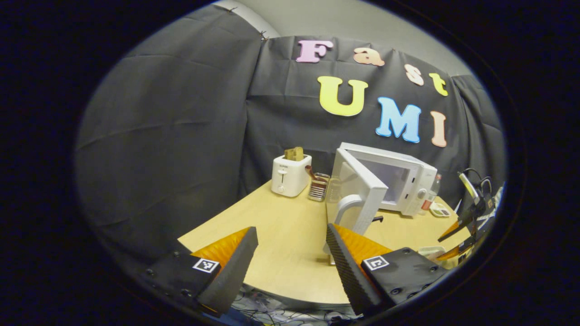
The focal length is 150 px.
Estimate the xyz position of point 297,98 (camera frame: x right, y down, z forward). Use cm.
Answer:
(3.4, -53.2, 89.1)

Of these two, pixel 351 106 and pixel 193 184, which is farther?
pixel 351 106

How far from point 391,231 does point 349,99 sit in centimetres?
92.3

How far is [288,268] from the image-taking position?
26.8 cm

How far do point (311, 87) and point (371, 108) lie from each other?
455 mm

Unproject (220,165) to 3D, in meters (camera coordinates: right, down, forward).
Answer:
(-0.449, -0.001, 0.830)

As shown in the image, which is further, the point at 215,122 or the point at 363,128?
the point at 363,128

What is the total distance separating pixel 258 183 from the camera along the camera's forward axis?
111.3 centimetres

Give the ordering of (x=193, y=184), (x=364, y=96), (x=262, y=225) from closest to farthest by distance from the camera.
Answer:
(x=262, y=225)
(x=193, y=184)
(x=364, y=96)

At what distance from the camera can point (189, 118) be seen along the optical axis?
0.548 m

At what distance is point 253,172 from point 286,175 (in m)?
0.555

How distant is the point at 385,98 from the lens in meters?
0.759

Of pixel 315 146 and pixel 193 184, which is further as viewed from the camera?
pixel 315 146

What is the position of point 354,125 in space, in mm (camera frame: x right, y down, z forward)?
(423, -315, 875)

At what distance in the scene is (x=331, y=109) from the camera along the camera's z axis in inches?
34.62

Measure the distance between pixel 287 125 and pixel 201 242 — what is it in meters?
0.904

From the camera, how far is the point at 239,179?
3.343 feet

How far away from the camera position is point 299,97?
88.7 cm

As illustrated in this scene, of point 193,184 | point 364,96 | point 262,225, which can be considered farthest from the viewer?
point 364,96

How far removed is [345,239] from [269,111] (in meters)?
1.001

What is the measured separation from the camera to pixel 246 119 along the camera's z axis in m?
0.950

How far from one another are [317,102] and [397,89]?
2.162 ft

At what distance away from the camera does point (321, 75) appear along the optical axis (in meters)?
0.830
